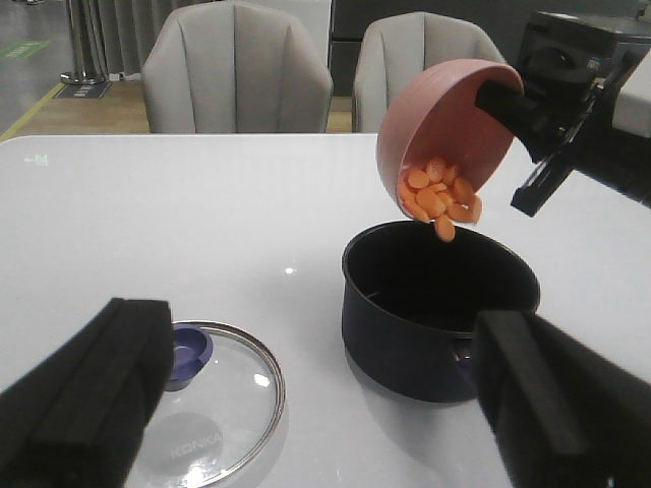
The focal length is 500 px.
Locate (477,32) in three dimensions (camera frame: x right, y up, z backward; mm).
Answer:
(417, 523, -1387)

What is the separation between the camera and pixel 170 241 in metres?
0.607

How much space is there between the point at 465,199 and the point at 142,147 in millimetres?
610

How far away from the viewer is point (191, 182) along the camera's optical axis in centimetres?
74.6

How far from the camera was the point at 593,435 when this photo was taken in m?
0.074

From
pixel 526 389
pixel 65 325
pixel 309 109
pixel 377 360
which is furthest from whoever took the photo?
pixel 309 109

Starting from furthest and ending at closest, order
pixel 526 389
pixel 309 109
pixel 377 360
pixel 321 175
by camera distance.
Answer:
pixel 309 109
pixel 321 175
pixel 377 360
pixel 526 389

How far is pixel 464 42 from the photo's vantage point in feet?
4.543

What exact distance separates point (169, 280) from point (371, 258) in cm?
22.1

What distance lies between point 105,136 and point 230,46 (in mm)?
567

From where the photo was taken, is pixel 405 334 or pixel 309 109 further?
pixel 309 109

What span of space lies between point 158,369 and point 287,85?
129.3 centimetres

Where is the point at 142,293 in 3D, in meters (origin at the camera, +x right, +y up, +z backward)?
(-0.191, -0.075, -0.520)

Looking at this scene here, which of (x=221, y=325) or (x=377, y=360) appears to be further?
(x=221, y=325)

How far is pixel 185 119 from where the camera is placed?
4.254 feet

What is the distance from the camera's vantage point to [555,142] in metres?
0.355

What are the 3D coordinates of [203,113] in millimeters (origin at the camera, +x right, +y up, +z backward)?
(-326, 288, -1332)

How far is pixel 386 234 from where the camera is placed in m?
0.502

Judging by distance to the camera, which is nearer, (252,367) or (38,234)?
(252,367)

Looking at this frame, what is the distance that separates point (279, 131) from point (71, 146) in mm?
633

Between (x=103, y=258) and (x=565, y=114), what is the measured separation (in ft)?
1.596

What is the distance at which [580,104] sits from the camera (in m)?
0.357

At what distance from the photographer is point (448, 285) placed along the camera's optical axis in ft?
1.706
